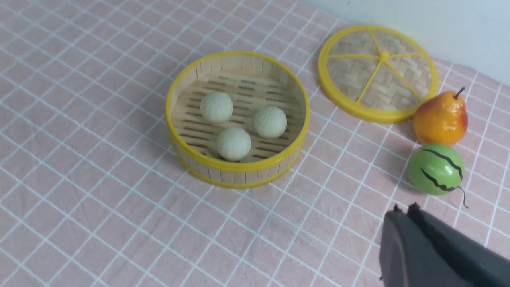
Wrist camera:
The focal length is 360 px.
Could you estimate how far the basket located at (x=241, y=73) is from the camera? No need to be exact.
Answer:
63 cm
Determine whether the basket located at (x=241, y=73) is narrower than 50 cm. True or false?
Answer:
True
